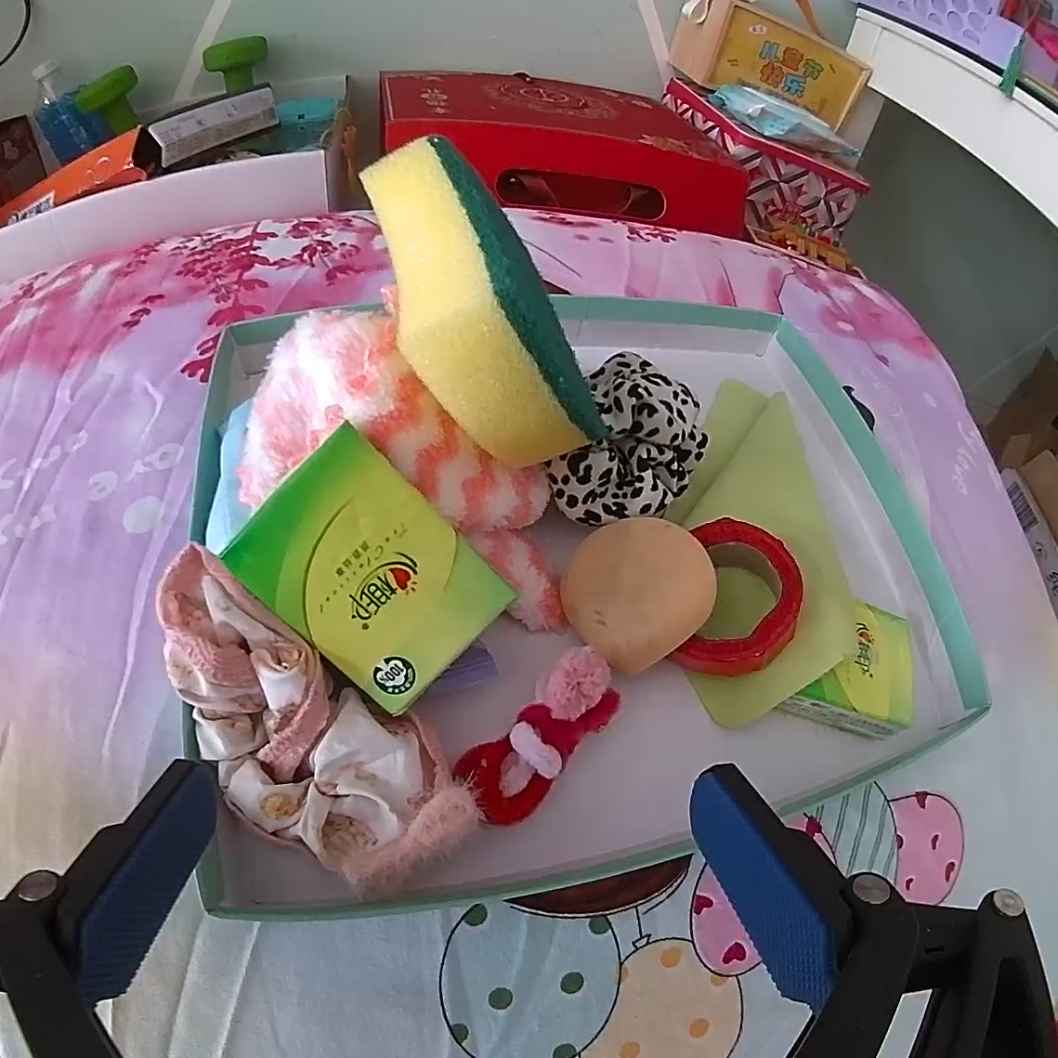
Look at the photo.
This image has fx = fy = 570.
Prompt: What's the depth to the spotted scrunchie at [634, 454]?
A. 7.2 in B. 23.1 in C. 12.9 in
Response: A

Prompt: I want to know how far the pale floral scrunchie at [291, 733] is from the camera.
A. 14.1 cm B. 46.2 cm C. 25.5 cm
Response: A

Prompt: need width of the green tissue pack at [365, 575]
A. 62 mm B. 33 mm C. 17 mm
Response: A

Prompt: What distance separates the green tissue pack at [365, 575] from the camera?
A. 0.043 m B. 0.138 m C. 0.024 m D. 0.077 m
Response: B

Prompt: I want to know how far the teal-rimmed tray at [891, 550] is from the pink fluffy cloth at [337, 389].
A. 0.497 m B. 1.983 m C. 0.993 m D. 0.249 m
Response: D

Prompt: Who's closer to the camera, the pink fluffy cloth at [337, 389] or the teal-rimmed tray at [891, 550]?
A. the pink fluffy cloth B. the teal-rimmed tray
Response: A

